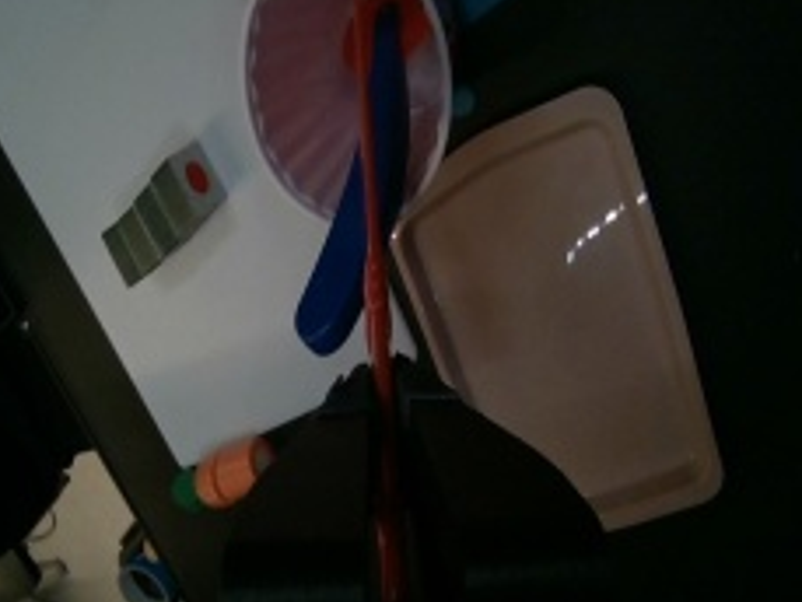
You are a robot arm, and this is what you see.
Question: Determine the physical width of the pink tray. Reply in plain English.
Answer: Around 6 inches, I'd say.

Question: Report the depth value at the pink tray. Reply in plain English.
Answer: About 13 inches from the camera.

